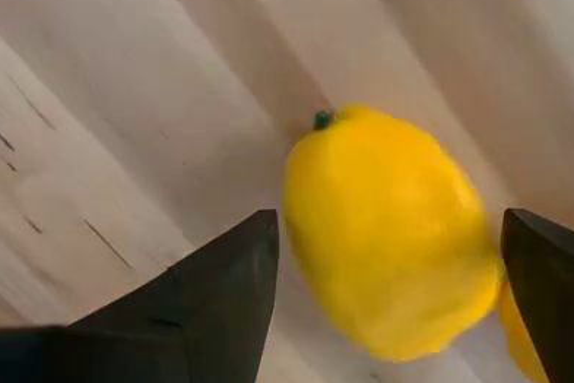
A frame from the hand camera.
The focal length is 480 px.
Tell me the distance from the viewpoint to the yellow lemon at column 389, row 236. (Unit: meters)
Approx. 0.102 m

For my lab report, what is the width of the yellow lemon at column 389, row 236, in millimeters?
Approx. 44 mm

